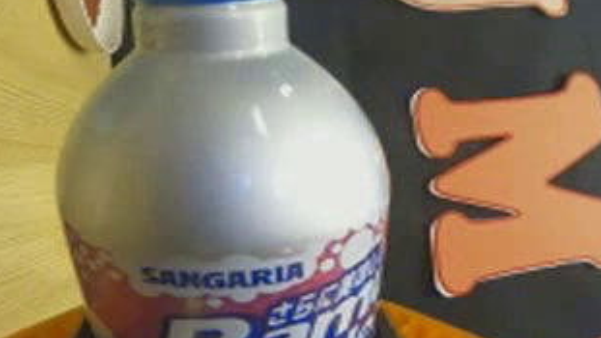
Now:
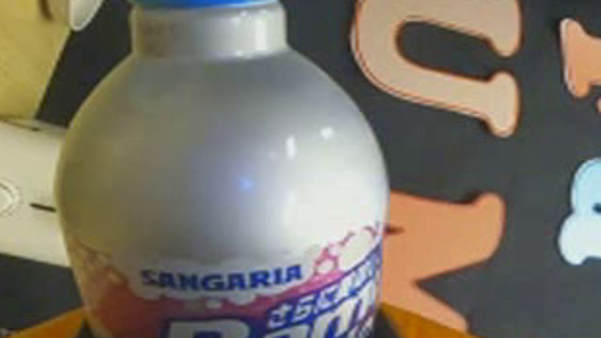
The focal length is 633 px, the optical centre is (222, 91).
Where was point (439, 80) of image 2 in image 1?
out of view
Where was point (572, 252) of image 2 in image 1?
out of view
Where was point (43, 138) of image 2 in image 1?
hidden
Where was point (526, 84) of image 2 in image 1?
out of view
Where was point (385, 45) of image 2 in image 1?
out of view
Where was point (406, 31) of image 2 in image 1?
out of view
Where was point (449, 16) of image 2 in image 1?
out of view
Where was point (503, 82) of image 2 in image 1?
out of view
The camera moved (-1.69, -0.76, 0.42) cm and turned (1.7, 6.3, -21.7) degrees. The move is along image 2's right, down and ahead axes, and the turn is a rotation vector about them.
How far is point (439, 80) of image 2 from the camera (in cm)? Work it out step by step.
In image 1: out of view, so can't triangulate
Estimated depth: about 92.1 cm
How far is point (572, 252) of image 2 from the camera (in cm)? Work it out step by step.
In image 1: out of view, so can't triangulate
Estimated depth: about 89.0 cm
